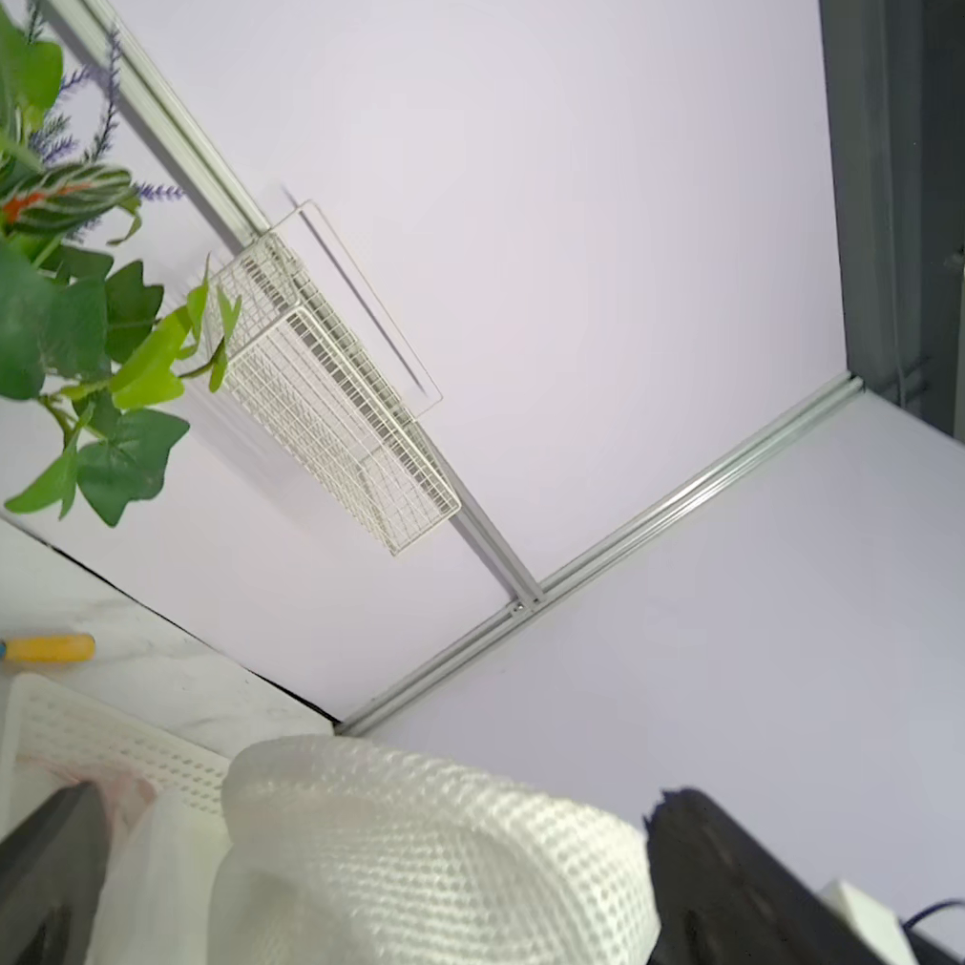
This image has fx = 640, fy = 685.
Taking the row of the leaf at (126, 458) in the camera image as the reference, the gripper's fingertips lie below it.
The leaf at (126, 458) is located 274 millimetres from the end effector's fingertips.
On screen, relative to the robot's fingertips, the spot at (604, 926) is lower.
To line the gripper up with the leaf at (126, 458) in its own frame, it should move 134 millimetres to the left and 60 millimetres down.
